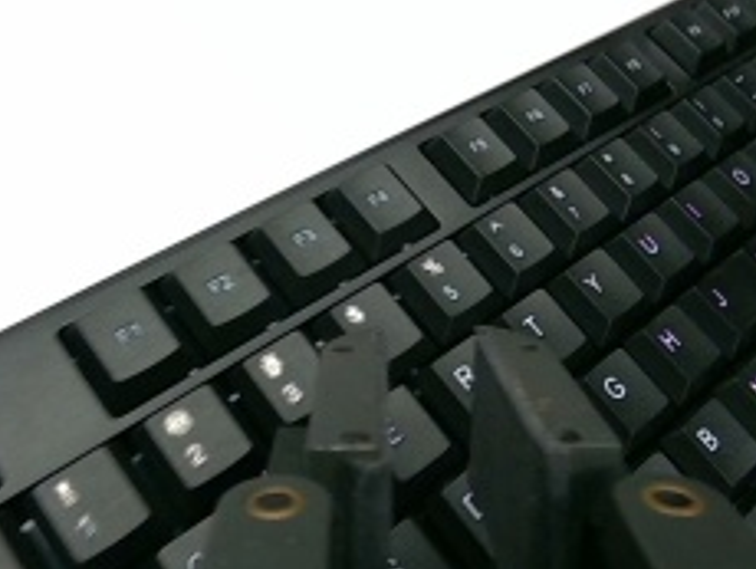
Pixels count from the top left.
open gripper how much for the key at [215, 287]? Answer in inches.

Around 0.6in.

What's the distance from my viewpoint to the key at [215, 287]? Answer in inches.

Around 5.1in.

